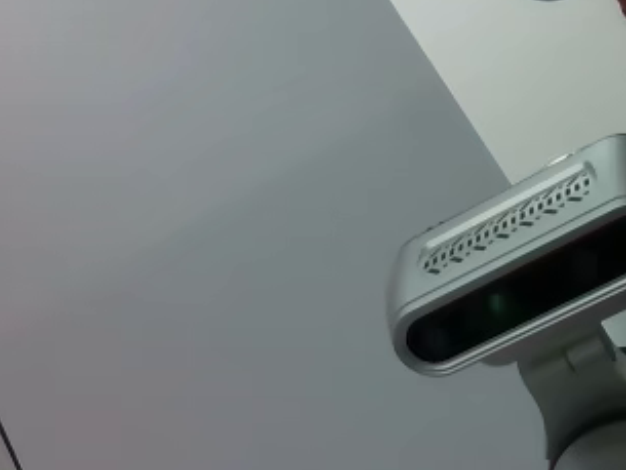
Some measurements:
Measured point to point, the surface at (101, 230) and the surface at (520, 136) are 219.4 cm apart.
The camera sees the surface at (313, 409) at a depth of 88.9 cm.
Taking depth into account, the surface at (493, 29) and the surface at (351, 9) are 227.2 cm apart.
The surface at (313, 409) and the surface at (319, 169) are 17.3 cm apart.
